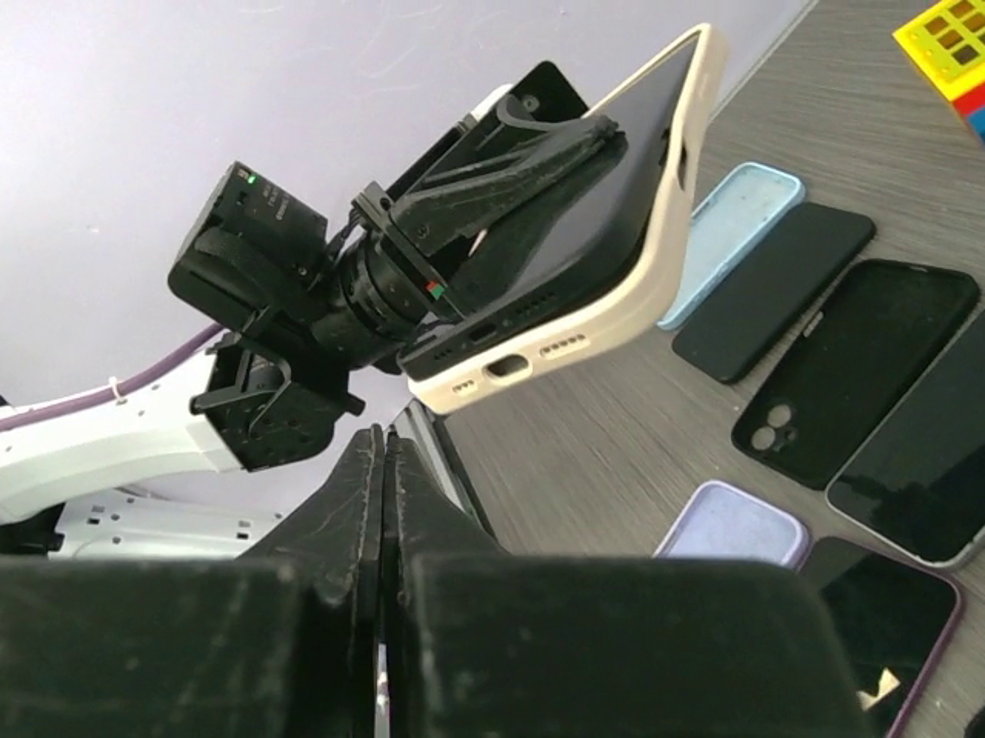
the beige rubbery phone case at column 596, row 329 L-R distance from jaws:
Right 0.045 metres
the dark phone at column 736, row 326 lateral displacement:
Right 0.251 metres
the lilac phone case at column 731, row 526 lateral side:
Right
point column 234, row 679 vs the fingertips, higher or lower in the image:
Lower
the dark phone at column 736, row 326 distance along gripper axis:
0.254 metres
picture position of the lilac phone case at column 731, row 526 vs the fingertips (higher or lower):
Lower
